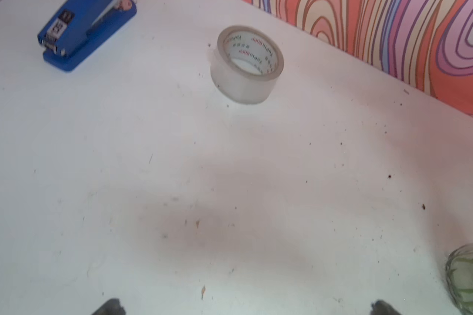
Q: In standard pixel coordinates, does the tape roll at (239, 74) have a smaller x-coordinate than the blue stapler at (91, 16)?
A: no
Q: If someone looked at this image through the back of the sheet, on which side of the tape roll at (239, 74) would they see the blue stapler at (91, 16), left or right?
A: right
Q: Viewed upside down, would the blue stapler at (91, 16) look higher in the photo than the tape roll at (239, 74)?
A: no
